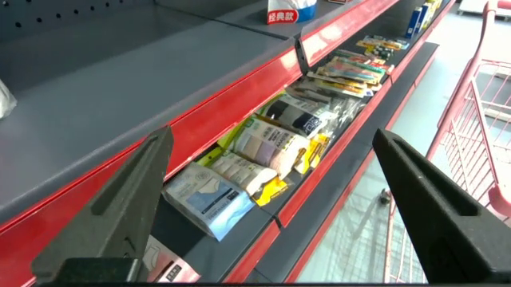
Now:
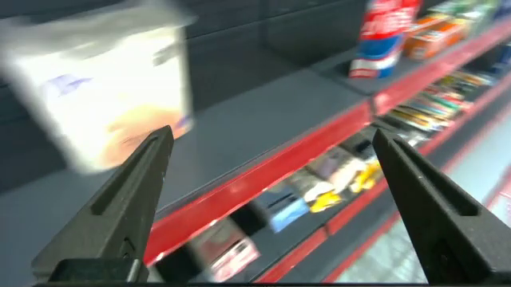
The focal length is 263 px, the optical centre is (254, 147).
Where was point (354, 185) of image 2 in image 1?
[300, 165]
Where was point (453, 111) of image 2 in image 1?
[380, 75]
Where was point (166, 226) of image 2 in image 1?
out of view
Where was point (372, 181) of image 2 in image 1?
[318, 157]
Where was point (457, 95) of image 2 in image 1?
[379, 60]
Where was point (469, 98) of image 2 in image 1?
[389, 62]
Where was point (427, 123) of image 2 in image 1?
[361, 90]
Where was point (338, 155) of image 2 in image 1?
[277, 135]
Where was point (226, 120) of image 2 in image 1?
[85, 93]
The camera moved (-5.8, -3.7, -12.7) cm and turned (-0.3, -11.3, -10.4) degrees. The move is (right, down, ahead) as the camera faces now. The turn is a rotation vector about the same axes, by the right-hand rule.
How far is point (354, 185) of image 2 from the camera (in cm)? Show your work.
Match in image 1: (300, 165)
Lens distortion: small
Without the rotation = (300, 165) rotated by (0.3, 11.3, 10.4) degrees = (352, 178)
Disparity in y = 178 - 185 = -7 px, too small to triangulate
Estimated depth ≈ 82.7 cm
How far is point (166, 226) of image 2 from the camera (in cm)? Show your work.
Match in image 1: out of view, so can't triangulate
Estimated depth ≈ 29.4 cm
